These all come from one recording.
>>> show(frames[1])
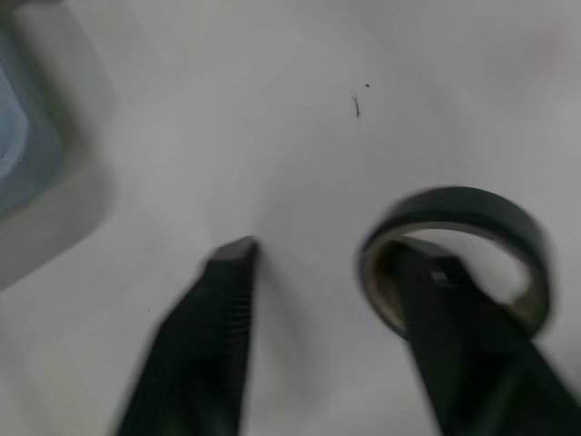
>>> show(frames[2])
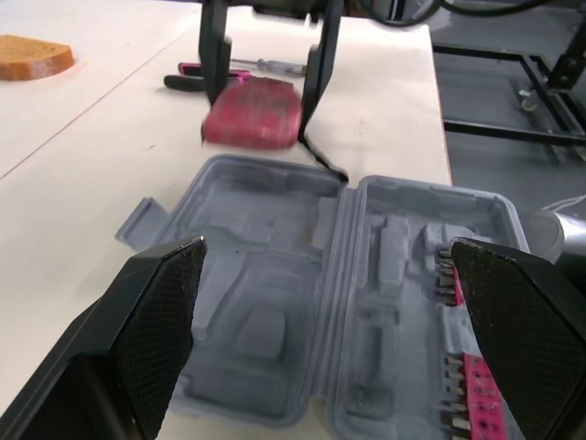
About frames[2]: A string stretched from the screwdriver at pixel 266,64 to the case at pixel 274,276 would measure 34.4 cm.
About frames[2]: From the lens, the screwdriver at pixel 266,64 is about 47.5 cm away.
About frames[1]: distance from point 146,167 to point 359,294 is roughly 6.8 cm
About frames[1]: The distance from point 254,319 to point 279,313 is 0.7 cm.
